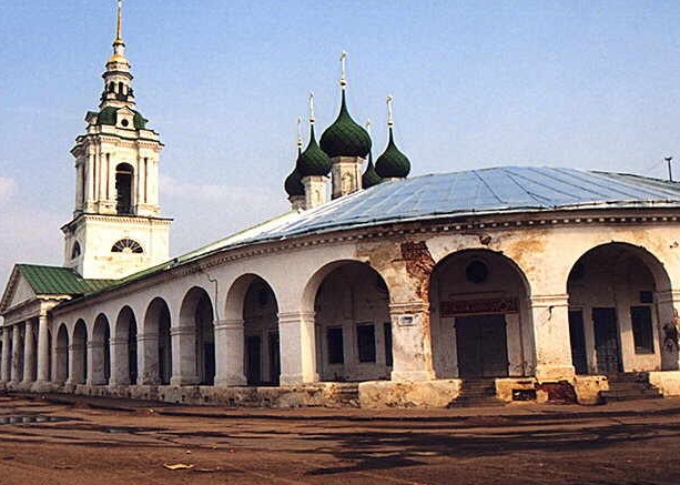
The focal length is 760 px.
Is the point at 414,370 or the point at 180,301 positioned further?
the point at 180,301

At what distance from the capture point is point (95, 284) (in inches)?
1771

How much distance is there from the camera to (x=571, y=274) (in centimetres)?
2087

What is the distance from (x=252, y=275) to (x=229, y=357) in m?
2.67

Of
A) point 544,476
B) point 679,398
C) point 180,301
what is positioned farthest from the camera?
point 180,301

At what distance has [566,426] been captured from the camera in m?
13.7

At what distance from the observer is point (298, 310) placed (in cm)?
2032

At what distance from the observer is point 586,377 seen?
57.9ft

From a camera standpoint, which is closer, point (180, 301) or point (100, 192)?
point (180, 301)

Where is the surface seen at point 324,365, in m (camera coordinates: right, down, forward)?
(-0.48, 3.76, 23.14)

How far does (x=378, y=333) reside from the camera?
2210 cm

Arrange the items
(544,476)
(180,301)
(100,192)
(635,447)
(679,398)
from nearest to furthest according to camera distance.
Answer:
(544,476), (635,447), (679,398), (180,301), (100,192)

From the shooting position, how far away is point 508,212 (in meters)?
17.9

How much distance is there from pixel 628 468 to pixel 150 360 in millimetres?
22287

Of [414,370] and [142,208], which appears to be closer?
[414,370]

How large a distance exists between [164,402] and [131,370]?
11417mm

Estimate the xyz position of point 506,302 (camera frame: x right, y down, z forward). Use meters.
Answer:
(4.44, 1.60, 20.26)

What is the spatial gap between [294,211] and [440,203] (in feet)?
70.2

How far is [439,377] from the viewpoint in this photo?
20646mm

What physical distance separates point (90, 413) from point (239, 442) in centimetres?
1096

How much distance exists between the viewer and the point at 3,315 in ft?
167

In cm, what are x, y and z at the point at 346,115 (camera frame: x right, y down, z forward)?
(31, -587, 3515)

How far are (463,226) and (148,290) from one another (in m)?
14.4
